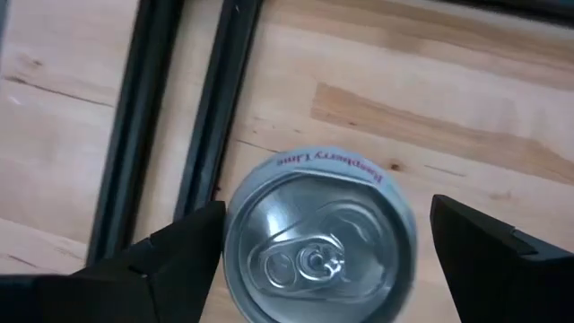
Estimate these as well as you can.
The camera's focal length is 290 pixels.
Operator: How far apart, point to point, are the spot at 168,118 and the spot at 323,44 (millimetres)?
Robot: 114 millimetres
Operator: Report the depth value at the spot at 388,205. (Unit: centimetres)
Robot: 9.2 centimetres
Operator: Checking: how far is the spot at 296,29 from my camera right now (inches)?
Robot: 7.5 inches
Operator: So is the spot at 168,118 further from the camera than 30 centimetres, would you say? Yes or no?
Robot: no
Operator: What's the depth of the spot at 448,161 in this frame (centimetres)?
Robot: 19.0 centimetres
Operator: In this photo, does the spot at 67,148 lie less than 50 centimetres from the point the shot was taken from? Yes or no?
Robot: yes
